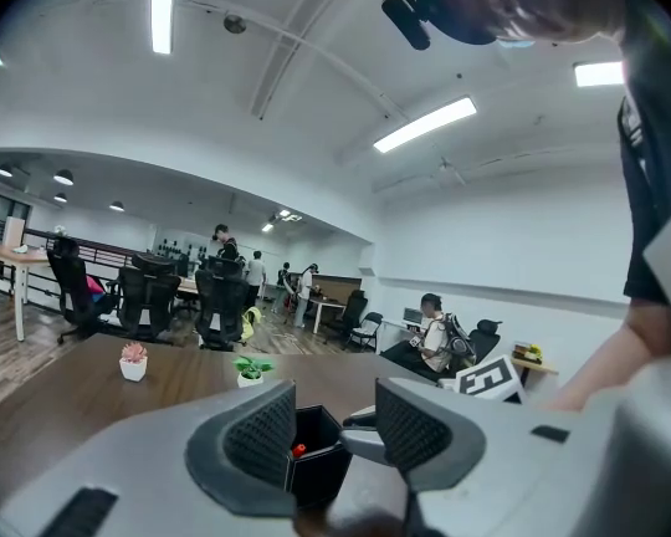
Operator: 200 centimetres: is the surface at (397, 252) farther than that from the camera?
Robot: yes
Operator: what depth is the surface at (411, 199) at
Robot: 336.8 centimetres
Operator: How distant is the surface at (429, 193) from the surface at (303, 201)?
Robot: 219.8 centimetres
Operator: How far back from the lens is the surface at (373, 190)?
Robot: 368.6 centimetres
